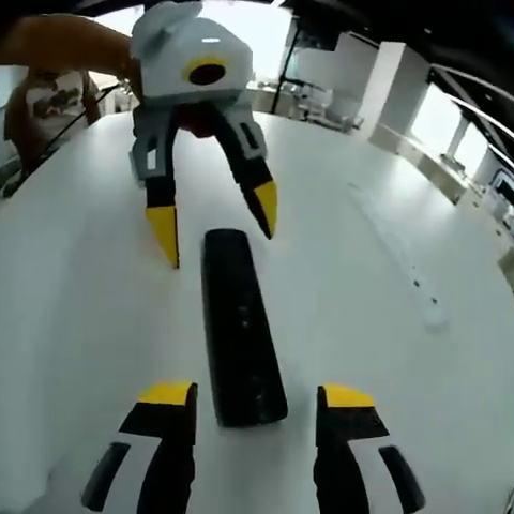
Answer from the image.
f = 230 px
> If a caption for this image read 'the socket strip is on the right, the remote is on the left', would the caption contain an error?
no
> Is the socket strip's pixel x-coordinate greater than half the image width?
yes
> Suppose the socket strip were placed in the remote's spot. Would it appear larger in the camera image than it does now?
yes
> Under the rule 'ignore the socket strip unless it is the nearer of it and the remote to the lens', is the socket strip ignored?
yes
